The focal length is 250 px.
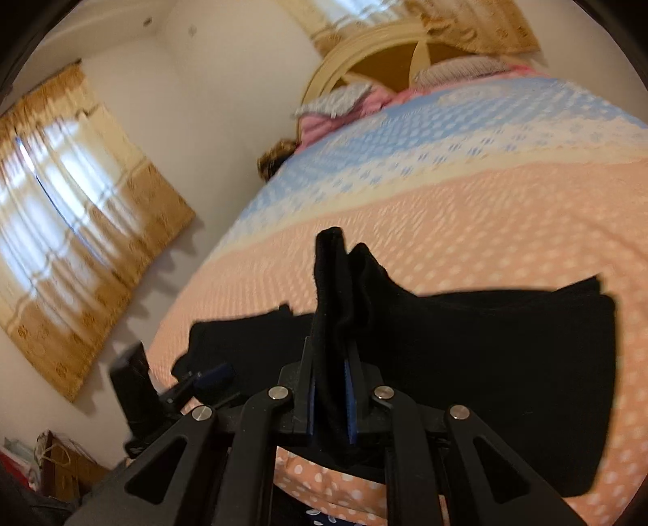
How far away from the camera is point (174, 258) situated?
1551 mm

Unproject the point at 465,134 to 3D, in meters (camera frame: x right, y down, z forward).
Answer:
(0.324, -0.338, 0.451)

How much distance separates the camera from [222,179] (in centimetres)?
186.7

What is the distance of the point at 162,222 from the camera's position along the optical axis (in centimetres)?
142.8

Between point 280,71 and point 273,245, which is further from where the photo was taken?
point 280,71

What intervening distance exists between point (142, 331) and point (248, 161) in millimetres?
1679

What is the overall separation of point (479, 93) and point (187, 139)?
202.0cm

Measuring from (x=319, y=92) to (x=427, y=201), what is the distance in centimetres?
180.5

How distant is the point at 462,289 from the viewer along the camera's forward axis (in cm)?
20.0

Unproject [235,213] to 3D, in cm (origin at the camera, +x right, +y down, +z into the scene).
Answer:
(-76.3, -54.7, 197.2)

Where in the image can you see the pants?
[330, 283]

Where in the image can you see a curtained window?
[60,182]

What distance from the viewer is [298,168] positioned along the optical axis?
42.19 inches

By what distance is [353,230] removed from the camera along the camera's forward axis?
389 mm

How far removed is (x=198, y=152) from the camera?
1677mm

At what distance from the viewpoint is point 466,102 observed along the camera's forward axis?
59.4cm

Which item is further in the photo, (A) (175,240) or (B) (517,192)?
(A) (175,240)

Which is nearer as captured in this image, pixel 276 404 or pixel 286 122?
pixel 276 404

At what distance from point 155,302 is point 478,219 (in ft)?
5.830
